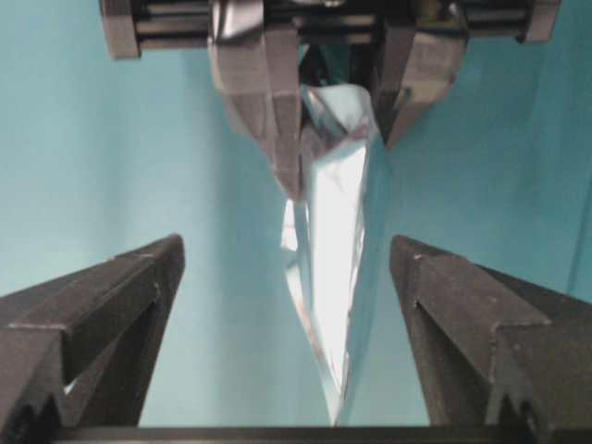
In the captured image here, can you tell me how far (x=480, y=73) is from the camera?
278 millimetres

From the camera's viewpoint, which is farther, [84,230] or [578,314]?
[84,230]

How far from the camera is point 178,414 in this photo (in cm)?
34.5

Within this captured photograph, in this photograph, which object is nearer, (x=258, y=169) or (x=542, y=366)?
(x=542, y=366)

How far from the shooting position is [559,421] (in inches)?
3.01

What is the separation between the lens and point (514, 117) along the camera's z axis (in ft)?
0.939

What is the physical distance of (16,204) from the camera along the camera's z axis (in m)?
0.299

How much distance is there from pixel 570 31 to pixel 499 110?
0.045 m

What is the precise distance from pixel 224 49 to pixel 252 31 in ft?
0.035

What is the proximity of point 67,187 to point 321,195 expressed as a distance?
16.9cm

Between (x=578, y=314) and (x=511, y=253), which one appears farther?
(x=511, y=253)

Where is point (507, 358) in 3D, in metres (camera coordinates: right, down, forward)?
(0.030, 0.018, 0.084)

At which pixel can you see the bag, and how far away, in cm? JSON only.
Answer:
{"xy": [333, 251], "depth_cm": 17.2}

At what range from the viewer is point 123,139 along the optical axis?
28.7 cm

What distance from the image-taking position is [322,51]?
25.4cm

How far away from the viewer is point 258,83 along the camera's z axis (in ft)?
0.659

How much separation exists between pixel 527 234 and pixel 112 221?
212 millimetres

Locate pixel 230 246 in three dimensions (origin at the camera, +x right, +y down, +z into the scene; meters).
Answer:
(-0.032, 0.008, 0.310)
